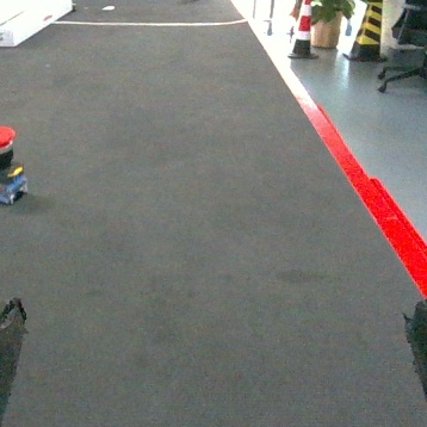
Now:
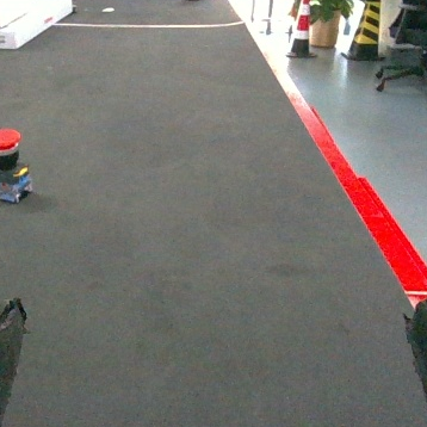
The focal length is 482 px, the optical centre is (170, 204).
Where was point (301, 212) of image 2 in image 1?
[311, 215]
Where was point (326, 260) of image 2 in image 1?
[339, 266]
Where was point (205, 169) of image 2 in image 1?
[209, 169]
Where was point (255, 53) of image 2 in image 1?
[259, 51]
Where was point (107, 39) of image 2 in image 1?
[108, 37]
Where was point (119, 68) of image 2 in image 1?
[120, 66]
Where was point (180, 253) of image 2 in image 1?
[184, 258]
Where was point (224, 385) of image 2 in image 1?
[234, 403]
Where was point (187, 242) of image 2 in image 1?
[192, 246]
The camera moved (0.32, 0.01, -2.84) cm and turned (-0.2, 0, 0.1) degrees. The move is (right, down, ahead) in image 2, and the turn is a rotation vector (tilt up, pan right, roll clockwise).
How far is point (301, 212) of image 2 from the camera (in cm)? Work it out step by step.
Match in image 1: (311, 215)
Lens distortion: small
Without the rotation = (311, 215) rotated by (0.2, 0, -0.1) degrees = (311, 213)
Disparity in x = 311 − 301 = 10 px
Pixels from centre = 311 − 170 = 141 px
Depth = (focal length × move right − pixels from centre × move ahead) ÷ disparity = (482 × 0.32 − 141 × (-2.84)) ÷ 10 = (154.24 − (-400.44)) ÷ 10 = 554.68 ÷ 10 = 55.5 cm
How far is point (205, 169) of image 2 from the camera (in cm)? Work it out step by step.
Match in image 1: (209, 169)
Lens distortion: small
Without the rotation = (209, 169) rotated by (0.2, 0, -0.1) degrees = (209, 167)
Disparity in x = 209 − 205 = 4 px, too small to triangulate
Depth by eye ≈ 64.9 cm
